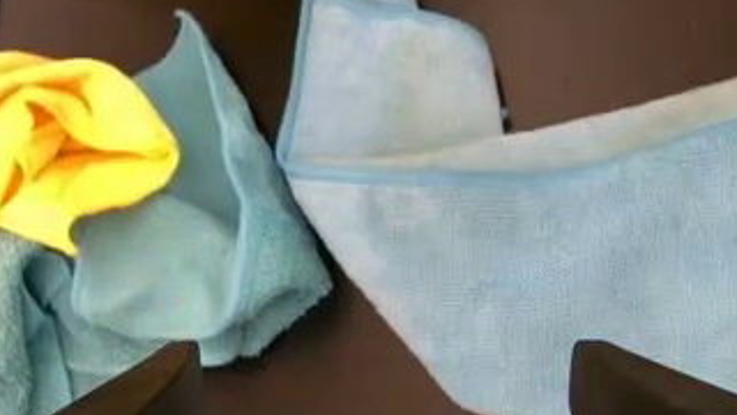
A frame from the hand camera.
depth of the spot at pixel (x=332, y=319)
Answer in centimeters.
31.9 cm

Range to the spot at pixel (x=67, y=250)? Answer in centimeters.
31.7 cm

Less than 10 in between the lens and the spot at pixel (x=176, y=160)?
no

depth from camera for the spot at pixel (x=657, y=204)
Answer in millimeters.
274 mm

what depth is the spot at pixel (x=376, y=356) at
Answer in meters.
0.306 m

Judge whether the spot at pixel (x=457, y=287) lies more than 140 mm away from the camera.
yes

